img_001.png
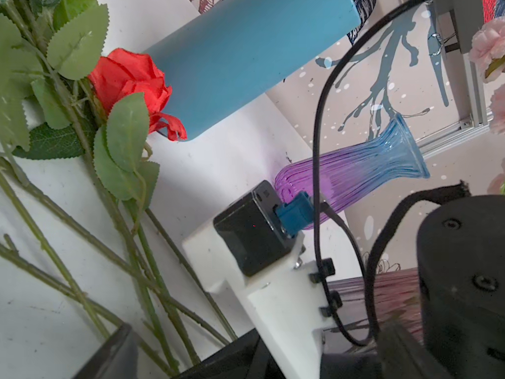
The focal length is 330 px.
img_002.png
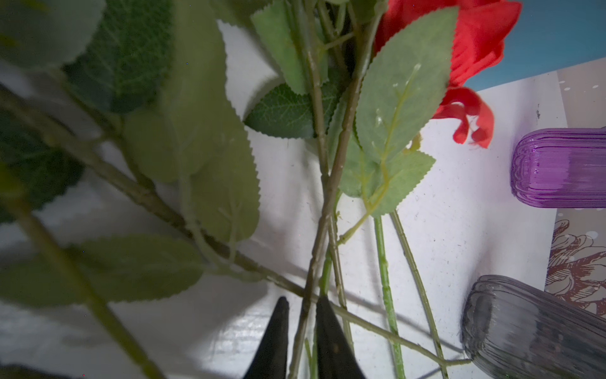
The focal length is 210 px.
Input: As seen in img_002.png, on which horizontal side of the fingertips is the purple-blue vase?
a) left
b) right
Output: b) right
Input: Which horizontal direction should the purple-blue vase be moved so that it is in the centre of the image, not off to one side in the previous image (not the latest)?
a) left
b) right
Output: a) left
